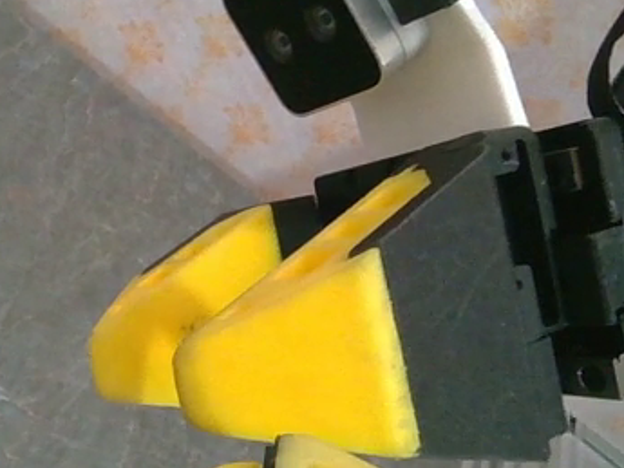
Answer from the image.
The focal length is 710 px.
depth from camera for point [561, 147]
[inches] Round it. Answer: Around 6 inches.
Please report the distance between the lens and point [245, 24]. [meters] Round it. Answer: Around 0.19 meters.
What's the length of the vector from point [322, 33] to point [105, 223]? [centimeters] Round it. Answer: Around 44 centimeters.
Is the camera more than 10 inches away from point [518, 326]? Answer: No.
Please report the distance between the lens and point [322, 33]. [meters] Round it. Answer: Around 0.18 meters.
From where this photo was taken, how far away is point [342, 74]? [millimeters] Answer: Around 183 millimeters.
